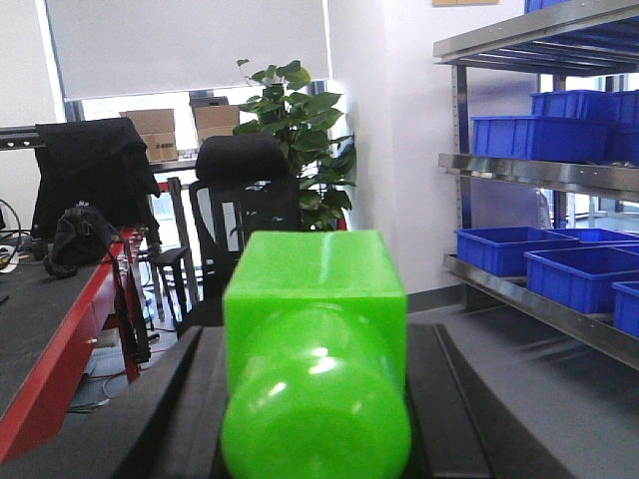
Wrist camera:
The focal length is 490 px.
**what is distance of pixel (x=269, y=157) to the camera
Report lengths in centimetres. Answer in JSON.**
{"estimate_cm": 208.1}

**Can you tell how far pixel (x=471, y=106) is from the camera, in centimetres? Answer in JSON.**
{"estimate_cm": 243.4}

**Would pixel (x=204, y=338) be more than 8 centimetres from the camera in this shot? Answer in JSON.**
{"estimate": true}

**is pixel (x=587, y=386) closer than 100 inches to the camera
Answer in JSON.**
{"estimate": true}

